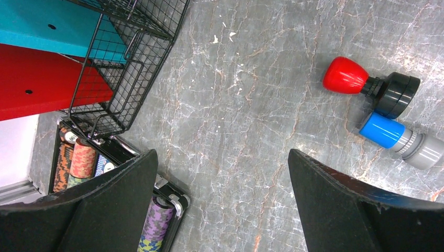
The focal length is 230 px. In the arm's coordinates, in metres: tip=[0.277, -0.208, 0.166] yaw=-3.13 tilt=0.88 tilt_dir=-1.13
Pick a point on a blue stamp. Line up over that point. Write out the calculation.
Blue stamp: pixel (384, 130)
Where the gripper would land: (278, 129)
Offset right in the picture ≈ 0.108 m
Offset up in the picture ≈ 0.008 m
Picture right, in the arm's axes = (cos(yaw), sin(yaw)) = (cos(-3.13), sin(-3.13)) = (-1.000, -0.012)
Picture up, in the arm's axes = (-sin(yaw), cos(yaw)) = (0.012, -1.000)
Move = offset right * picture right + offset up * picture up = 0.108 * (-1.000, -0.012) + 0.008 * (0.012, -1.000) = (-0.108, -0.009) m
New position = tip + move = (0.277, -0.208) + (-0.108, -0.009) = (0.169, -0.217) m
Distance to move = sqrt((-0.108)^2 + (-0.009)^2) = 0.108 m
Already lined up (within 0.02 m)? 0.108 >= 0.02, so no
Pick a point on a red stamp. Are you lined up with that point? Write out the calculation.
Red stamp: pixel (346, 76)
Where the gripper would land: (278, 129)
Offset right in the picture ≈ 0.073 m
Offset up in the picture ≈ 0.060 m
Picture right, in the arm's axes = (cos(yaw), sin(yaw)) = (cos(-3.13), sin(-3.13)) = (-1.000, -0.012)
Picture up, in the arm's axes = (-sin(yaw), cos(yaw)) = (0.012, -1.000)
Move = offset right * picture right + offset up * picture up = 0.073 * (-1.000, -0.012) + 0.060 * (0.012, -1.000) = (-0.072, -0.061) m
New position = tip + move = (0.277, -0.208) + (-0.072, -0.061) = (0.205, -0.269) m
Distance to move = sqrt((-0.072)^2 + (-0.061)^2) = 0.094 m
Lined up (within 0.02 m)? 0.094 >= 0.02, so no
